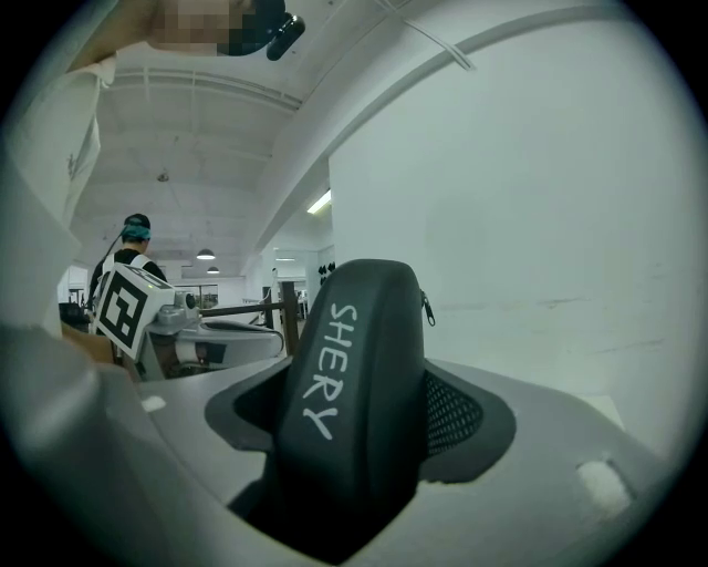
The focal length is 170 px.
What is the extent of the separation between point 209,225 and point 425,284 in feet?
18.770

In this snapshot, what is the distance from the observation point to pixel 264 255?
3859 millimetres

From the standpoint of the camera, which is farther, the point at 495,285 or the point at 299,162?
the point at 299,162

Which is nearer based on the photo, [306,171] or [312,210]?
[306,171]

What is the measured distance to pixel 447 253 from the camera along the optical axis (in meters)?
0.523

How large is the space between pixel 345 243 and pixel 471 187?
0.666m

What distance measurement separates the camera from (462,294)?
1.594 ft

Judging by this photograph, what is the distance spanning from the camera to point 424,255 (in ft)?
1.934

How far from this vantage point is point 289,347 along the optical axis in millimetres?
1906

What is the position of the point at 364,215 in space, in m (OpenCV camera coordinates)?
(0.045, -0.328, 0.813)

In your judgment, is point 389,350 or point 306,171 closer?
point 389,350

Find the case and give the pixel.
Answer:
(354, 388)

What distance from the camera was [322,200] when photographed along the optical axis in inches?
118.01

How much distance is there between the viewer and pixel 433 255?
56.4 centimetres

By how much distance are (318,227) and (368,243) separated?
13.017 feet

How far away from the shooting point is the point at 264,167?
255.9 cm

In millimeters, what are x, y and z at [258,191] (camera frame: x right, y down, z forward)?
(-2012, -1845, 2934)

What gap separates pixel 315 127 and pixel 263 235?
6.325 ft
